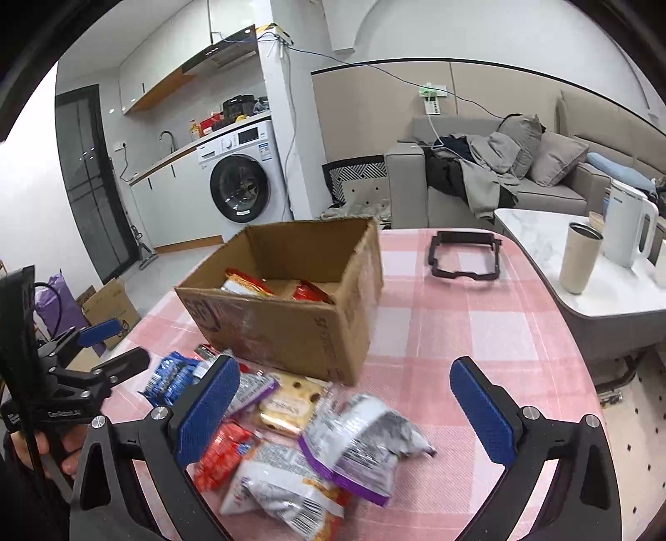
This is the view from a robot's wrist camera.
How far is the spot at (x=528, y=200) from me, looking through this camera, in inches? About 41.7 inches.
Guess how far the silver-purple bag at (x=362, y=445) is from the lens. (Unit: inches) About 6.1 inches.
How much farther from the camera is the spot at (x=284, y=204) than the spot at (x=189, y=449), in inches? About 64.8 inches.
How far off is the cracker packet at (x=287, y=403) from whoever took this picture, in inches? About 8.7 inches.
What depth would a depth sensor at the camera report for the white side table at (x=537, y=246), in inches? About 23.0 inches.
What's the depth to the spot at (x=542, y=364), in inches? About 8.5 inches.
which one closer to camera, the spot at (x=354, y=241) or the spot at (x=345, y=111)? The spot at (x=354, y=241).
